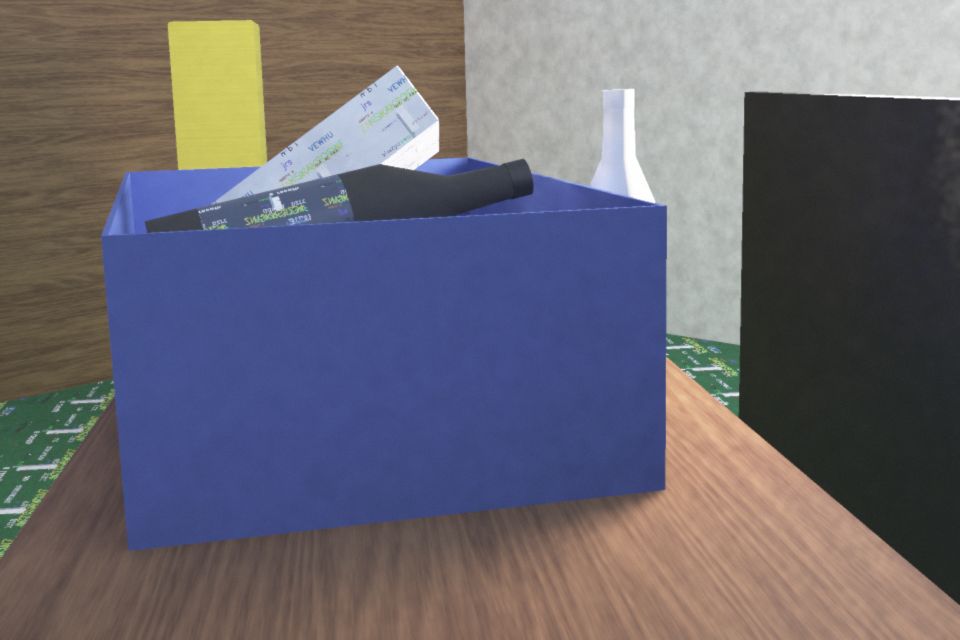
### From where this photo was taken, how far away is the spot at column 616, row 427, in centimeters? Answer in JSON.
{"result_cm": 92.4}

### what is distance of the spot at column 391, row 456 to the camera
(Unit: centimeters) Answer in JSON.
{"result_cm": 88.4}

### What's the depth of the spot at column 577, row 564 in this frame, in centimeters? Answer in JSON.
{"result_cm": 80.9}

